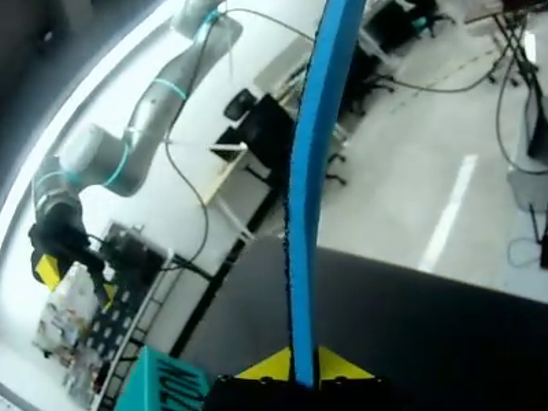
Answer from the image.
Input: Tell me the distance from the camera to pixel (407, 32).
A) 7.23 m
B) 2.32 m
C) 3.39 m
D) 4.95 m
Output: C
Input: Is pixel (189, 210) less than 1 m from the camera?
A) No
B) Yes
Output: A
Input: When you look at this picture and think about how far things are from the camera, which would you say is nearer, pixel (450, 218) or pixel (461, 23)?
A) pixel (450, 218)
B) pixel (461, 23)
Output: A
Input: Am I right that pixel (459, 210) is closer to the camera than pixel (345, 255), or not?
A) Yes
B) No
Output: B
